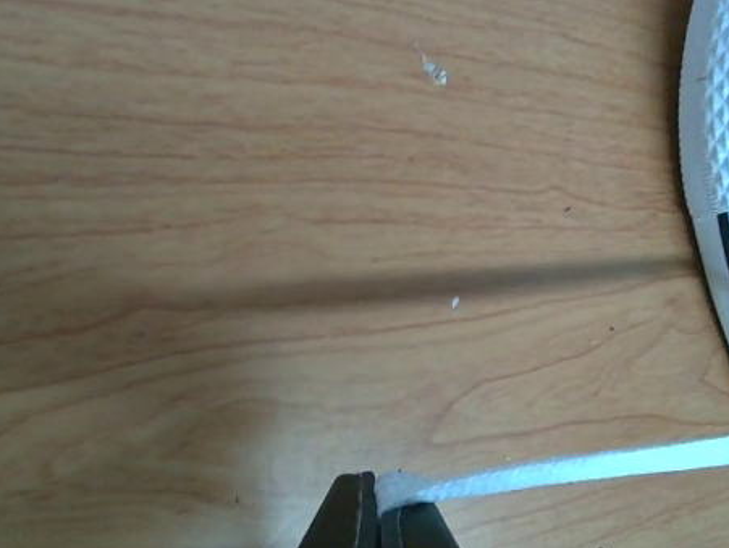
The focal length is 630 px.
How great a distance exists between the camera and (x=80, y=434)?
0.336 ft

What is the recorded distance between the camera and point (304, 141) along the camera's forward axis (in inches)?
4.84

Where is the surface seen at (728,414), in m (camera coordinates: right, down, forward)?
(0.108, 0.042, 0.183)

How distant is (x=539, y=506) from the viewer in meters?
0.148

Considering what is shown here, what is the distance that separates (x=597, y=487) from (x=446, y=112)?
0.328 feet

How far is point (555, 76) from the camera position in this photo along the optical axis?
6.10 inches

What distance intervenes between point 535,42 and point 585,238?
4.9cm

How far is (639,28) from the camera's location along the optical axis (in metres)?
0.170

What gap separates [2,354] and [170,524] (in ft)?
0.130

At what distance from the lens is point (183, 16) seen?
0.113 metres

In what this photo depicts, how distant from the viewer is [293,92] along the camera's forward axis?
122 millimetres

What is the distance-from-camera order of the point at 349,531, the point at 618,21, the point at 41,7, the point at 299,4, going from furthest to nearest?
the point at 618,21 → the point at 299,4 → the point at 41,7 → the point at 349,531

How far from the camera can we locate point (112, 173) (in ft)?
0.349

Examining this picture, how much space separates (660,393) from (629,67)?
3.48 inches

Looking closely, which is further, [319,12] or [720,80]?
[720,80]

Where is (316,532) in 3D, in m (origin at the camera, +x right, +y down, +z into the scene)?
(-0.006, 0.030, 0.072)

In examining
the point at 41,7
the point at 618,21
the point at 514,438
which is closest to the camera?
the point at 41,7

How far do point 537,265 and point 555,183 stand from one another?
0.069 feet

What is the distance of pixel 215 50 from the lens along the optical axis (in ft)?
0.379

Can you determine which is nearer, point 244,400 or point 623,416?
point 244,400

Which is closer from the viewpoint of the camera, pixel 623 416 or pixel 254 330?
pixel 254 330

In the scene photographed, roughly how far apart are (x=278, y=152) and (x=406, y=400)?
2.22 inches

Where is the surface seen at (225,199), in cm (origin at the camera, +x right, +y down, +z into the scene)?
(-2.5, -1.3, 11.5)
